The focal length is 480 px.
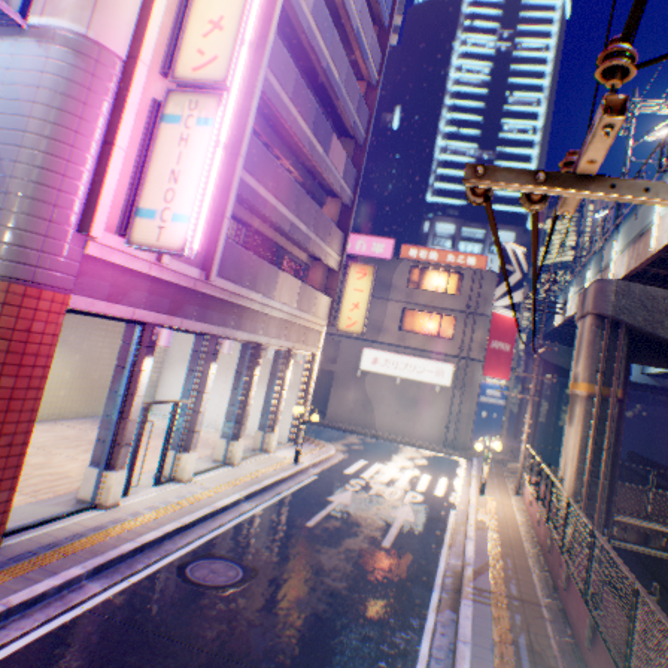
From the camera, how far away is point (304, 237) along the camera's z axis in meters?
18.4

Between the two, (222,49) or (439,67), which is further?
(439,67)

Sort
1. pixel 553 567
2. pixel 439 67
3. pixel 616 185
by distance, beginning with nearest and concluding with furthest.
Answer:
pixel 616 185 < pixel 553 567 < pixel 439 67

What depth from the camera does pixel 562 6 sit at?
57727mm

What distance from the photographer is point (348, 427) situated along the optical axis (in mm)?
31079

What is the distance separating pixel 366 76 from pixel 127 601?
75.3 ft

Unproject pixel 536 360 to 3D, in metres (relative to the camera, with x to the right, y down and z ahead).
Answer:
(8.86, 1.11, 19.97)

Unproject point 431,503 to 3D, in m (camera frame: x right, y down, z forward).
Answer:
(3.59, 6.02, 17.23)

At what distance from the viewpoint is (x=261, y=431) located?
20.0 m

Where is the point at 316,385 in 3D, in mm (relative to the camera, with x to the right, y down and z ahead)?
(-1112, 3891, 37976)

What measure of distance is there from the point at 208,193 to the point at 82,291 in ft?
9.87

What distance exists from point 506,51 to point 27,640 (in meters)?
72.4

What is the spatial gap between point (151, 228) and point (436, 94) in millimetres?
62770

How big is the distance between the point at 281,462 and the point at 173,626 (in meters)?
10.6

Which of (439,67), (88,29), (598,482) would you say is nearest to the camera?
(88,29)

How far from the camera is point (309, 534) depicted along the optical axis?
12.5 meters

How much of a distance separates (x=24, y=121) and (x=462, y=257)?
26354mm

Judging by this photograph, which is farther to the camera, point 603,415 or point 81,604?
point 603,415

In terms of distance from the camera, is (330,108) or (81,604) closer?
(81,604)

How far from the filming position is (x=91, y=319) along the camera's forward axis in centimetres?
1999

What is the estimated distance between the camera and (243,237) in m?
17.5

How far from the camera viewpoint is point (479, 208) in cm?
5854

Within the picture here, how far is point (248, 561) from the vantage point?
10536 mm
